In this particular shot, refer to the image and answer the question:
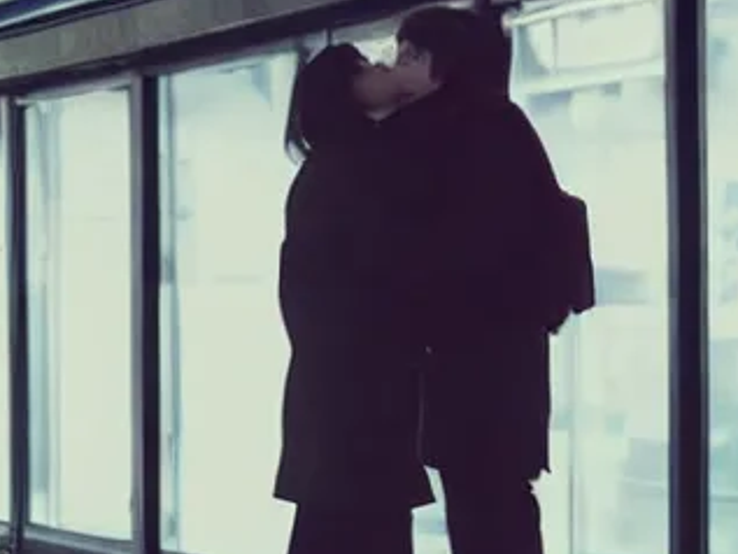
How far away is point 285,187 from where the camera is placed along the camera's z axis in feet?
27.7

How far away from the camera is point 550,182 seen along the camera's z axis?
4530 mm

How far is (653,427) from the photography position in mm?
7129

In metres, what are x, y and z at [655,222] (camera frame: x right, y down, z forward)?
(0.95, -0.18, 7.05)

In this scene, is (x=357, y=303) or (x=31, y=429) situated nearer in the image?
(x=357, y=303)

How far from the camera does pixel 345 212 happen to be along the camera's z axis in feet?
14.8

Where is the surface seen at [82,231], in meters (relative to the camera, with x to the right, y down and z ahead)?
(-1.36, -0.22, 9.90)

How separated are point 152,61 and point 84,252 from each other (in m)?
1.22

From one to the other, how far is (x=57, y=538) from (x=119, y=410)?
2.48 ft

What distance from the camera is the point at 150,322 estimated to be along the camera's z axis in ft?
30.2

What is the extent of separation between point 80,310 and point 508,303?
5753 millimetres

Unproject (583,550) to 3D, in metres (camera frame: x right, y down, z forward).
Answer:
(0.76, 0.97, 7.42)

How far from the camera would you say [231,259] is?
8873 millimetres

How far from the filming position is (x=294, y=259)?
4598 mm

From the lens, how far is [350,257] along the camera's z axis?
4.51 m

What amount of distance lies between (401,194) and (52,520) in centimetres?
605

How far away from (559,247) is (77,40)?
515 cm

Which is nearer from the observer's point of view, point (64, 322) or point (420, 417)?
point (420, 417)

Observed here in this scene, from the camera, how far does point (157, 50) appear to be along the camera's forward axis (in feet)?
29.5

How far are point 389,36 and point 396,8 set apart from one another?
4.2 inches

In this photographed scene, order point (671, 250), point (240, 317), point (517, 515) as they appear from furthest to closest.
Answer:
point (240, 317)
point (671, 250)
point (517, 515)

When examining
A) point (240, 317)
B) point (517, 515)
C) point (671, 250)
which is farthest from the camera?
point (240, 317)

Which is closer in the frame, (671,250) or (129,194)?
(671,250)
